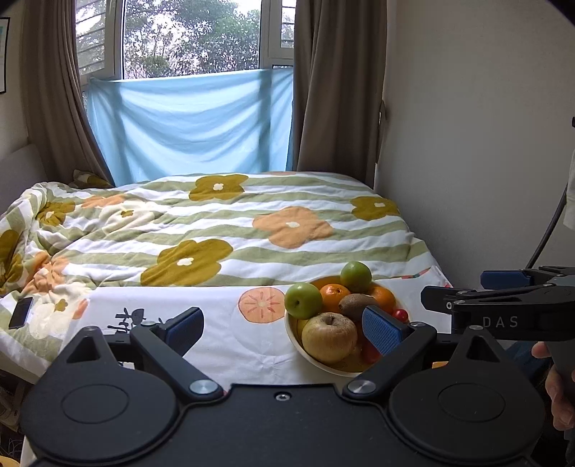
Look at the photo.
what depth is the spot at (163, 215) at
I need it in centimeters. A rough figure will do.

104 centimeters

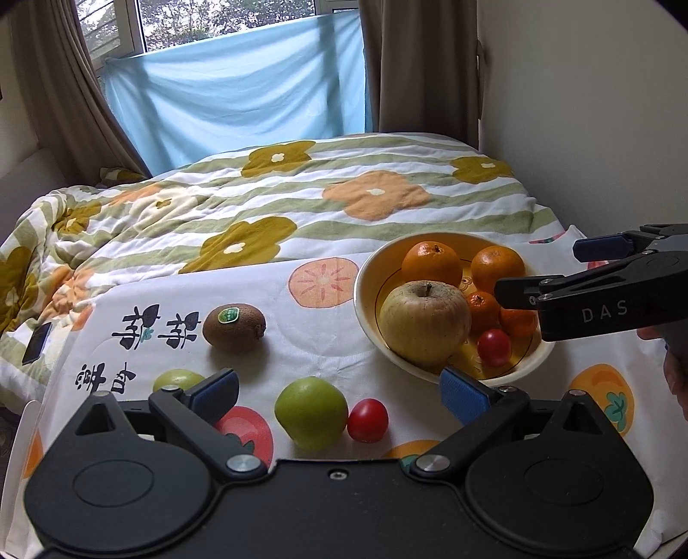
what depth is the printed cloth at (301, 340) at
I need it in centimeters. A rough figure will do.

30 centimeters

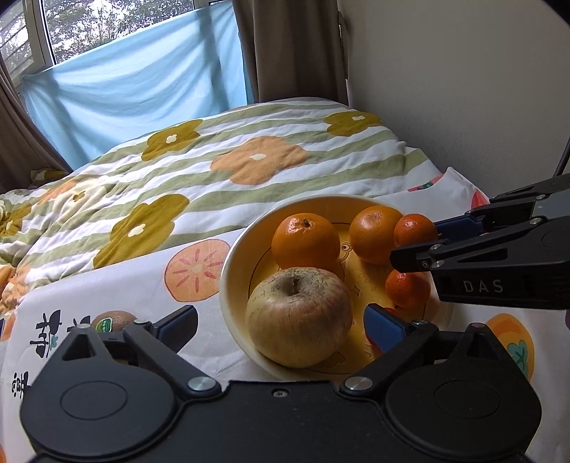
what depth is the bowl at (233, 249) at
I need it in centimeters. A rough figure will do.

24 centimeters

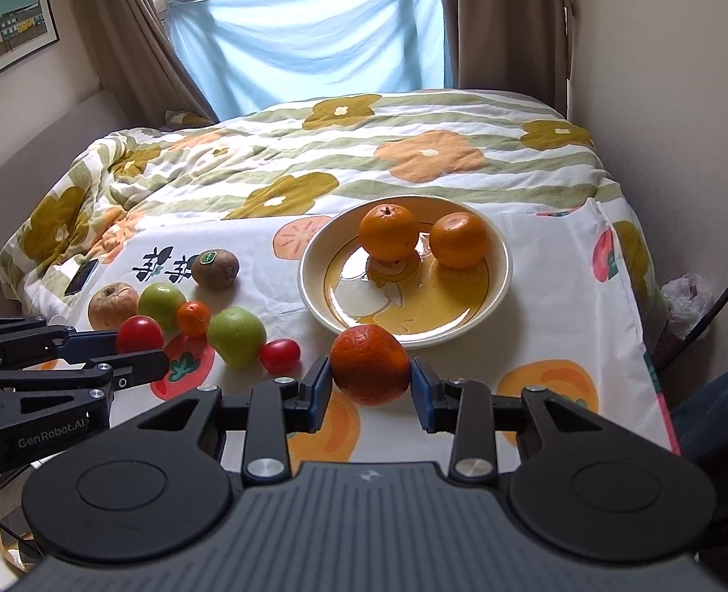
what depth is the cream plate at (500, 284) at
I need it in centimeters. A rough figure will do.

29 centimeters

